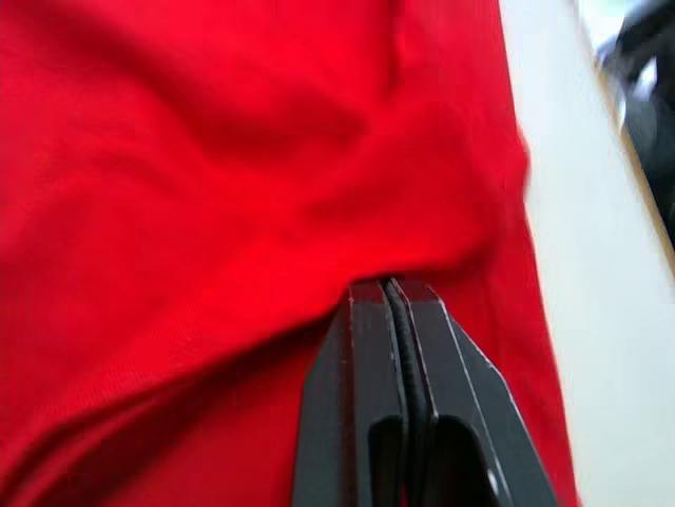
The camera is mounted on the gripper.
Input: Say how much deeper the spot at pixel (x=349, y=235) sits than the spot at pixel (x=306, y=432). Use centimetres. Round it. Leave out the unit.
Output: 5
Input: Say how much deeper the spot at pixel (x=250, y=239) sits than the spot at pixel (x=351, y=368). Use centimetres. Round it. Leave out the unit.
Output: 4
Input: Say how much deeper the spot at pixel (x=415, y=82) sits than the spot at pixel (x=223, y=400). Use centimetres. Round it. Leave out the unit.
Output: 5
Input: Is the spot at pixel (x=102, y=295) nearer than 20 cm to the camera or not? (Y/N)
Output: Y
Input: How far is the spot at pixel (x=223, y=400) located from the spot at pixel (x=250, y=239), in centimetres? Round it. Leave out the unit.
Output: 4
